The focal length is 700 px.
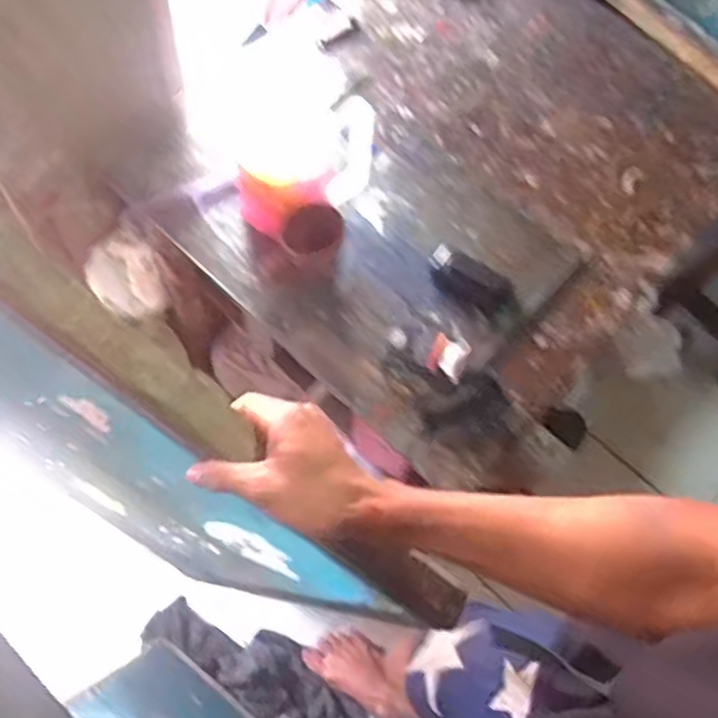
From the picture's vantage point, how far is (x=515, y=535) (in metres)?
0.441

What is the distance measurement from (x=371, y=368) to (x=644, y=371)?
541 millimetres

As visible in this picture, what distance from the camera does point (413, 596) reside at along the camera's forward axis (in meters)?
0.535

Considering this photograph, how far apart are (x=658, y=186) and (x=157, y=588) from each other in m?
1.195

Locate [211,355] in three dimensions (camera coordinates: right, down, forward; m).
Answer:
(-0.296, -0.007, 1.386)

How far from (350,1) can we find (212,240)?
0.670 m

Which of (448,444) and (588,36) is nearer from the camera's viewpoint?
(448,444)

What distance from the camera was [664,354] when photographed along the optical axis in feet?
3.711

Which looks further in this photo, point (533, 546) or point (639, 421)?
point (639, 421)

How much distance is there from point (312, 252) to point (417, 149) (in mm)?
294

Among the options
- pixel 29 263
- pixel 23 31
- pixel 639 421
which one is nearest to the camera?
pixel 29 263

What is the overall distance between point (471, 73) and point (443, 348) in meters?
0.499

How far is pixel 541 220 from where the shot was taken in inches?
39.49

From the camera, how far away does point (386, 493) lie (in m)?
0.456

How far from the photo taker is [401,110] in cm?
106.0

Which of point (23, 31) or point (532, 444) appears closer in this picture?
point (23, 31)

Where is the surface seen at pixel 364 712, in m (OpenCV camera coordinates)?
(0.009, 0.644, 1.279)

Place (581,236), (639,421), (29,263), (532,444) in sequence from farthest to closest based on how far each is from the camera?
(639,421), (532,444), (581,236), (29,263)

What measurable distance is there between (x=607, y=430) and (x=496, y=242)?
800 millimetres

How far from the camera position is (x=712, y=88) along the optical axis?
1.142 metres

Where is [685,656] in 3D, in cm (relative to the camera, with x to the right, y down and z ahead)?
(16.0, 14.7, 35.3)

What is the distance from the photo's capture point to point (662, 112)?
1112 mm

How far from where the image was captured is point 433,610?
53.7cm
